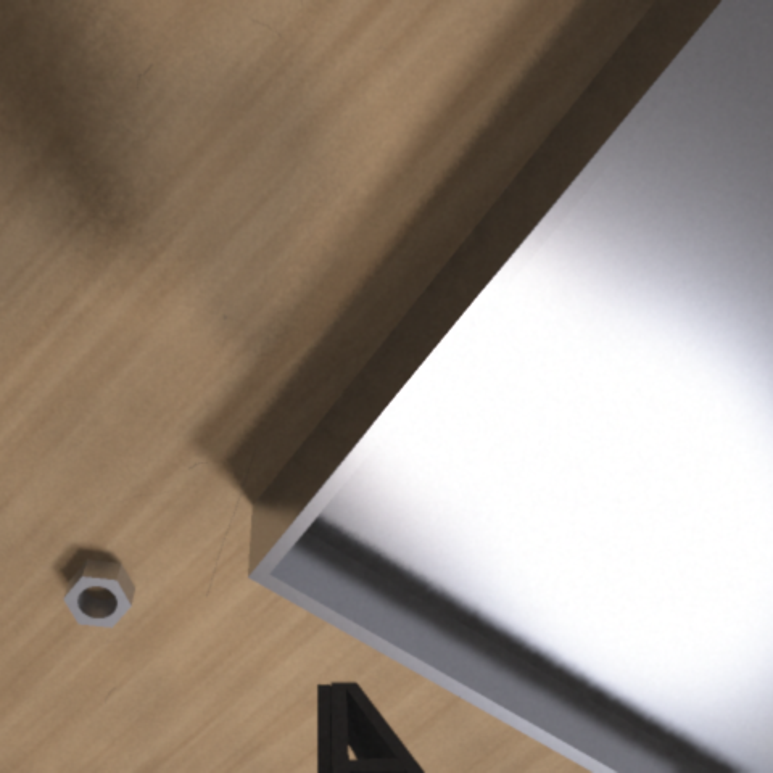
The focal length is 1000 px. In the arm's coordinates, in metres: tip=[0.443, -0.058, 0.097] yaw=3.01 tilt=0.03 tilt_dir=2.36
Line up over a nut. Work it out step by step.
Nut: at (100, 607)
Where the gripper would land: (143, 473)
Error right in the image ≈ -0.012 m
Error up in the image ≈ -0.033 m
Image right, in the arm's axes = (cos(yaw), sin(yaw)) = (cos(3.01), sin(3.01)) = (-0.991, 0.131)
Image up, in the arm's axes = (-sin(yaw), cos(yaw)) = (-0.131, -0.991)
Move = error right × image right + error up × image up = -0.012 × (-0.991, 0.131) + (-0.033) × (-0.131, -0.991) = (0.016, 0.031) m
Goal = tip + move = (0.443, -0.058) + (0.016, 0.031) = (0.459, -0.027) m
Length of the move = √(0.016² + 0.031²) = 0.035 m
Lined up before the move (within 0.02 m)? 0.035 ≥ 0.02, so no
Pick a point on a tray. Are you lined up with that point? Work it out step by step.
Tray: at (712, 411)
Where the gripper would land: (143, 473)
Error right in the image ≈ 0.120 m
Error up in the image ≈ 0.014 m
Image right, in the arm's axes = (cos(yaw), sin(yaw)) = (cos(3.01), sin(3.01)) = (-0.991, 0.131)
Image up, in the arm's axes = (-sin(yaw), cos(yaw)) = (-0.131, -0.991)
Move = error right × image right + error up × image up = 0.120 × (-0.991, 0.131) + 0.014 × (-0.131, -0.991) = (-0.121, 0.002) m
Goal = tip + move = (0.443, -0.058) + (-0.121, 0.002) = (0.322, -0.056) m
Length of the move = √((-0.121)² + 0.002²) = 0.121 m
Lined up (within 0.02 m)? 0.121 ≥ 0.02, so no
